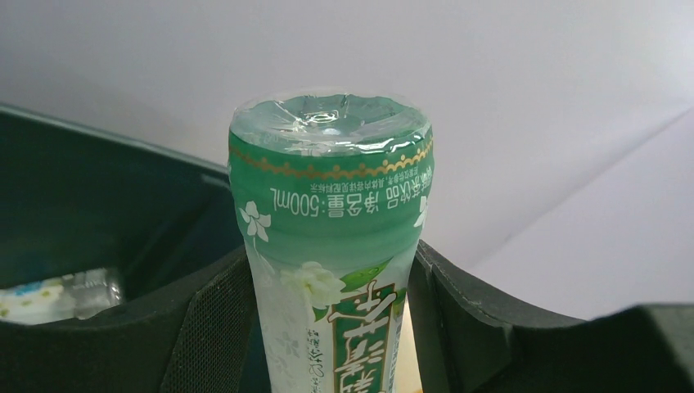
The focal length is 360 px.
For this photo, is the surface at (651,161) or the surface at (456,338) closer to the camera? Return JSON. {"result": "surface at (456,338)"}
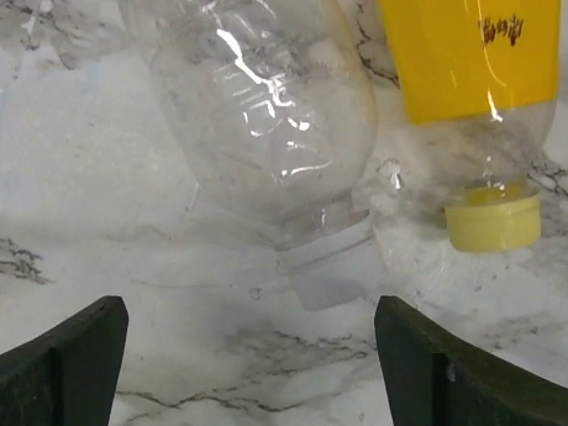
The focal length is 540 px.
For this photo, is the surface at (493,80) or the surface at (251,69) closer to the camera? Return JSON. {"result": "surface at (493,80)"}
